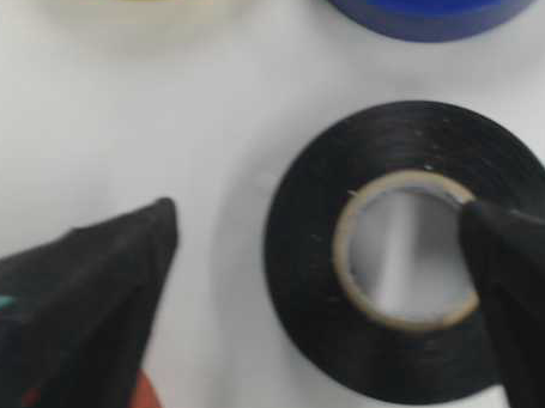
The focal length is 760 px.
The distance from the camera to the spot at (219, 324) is 8 inches.
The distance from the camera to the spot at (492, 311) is 6 inches.
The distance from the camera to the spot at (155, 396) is 7 inches.
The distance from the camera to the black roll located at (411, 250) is 7 inches.
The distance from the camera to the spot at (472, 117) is 6 inches.
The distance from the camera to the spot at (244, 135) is 8 inches.
